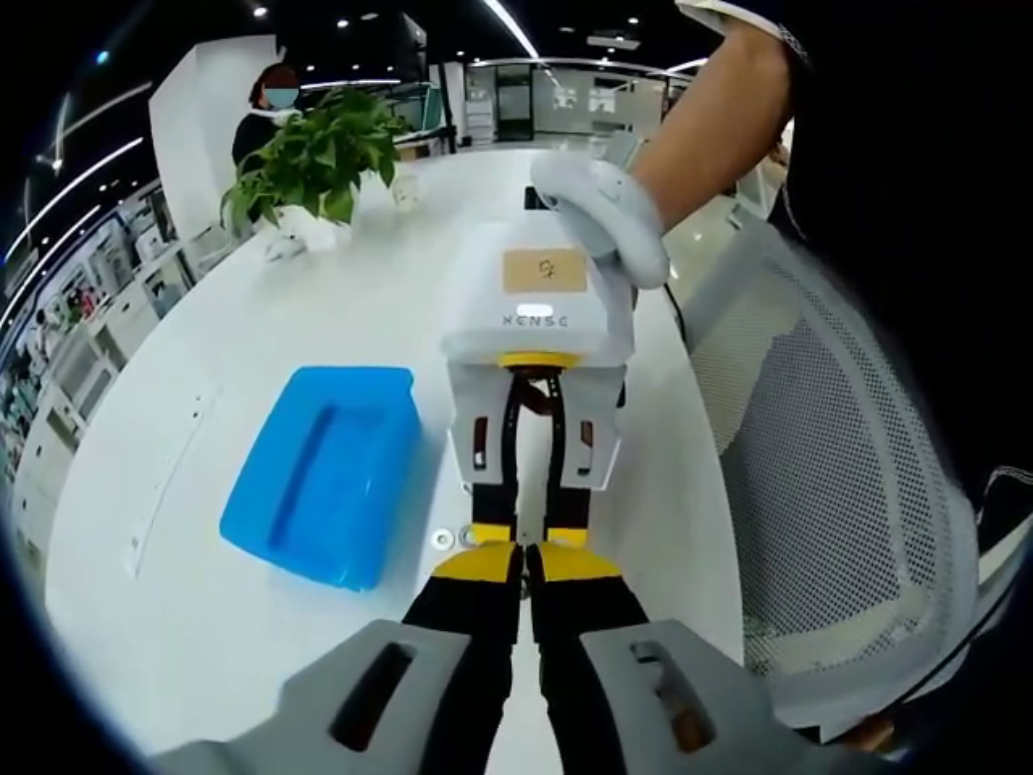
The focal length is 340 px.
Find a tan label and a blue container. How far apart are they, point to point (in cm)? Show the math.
Tan label: at (546, 270), depth ≈ 9.7 cm
Blue container: at (313, 499), depth ≈ 22.6 cm
Gap in the image plane ≈ 21.4 cm
Depth gap = 22.6 - 9.7 = 12.9 cm
Straight-line distance = √(gap in the image plane² + depth gap²) = √(21.4² + 12.9²) = 25.0 cm
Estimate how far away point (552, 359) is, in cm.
10.6
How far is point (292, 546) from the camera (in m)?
0.197
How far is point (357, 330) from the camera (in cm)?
37.9
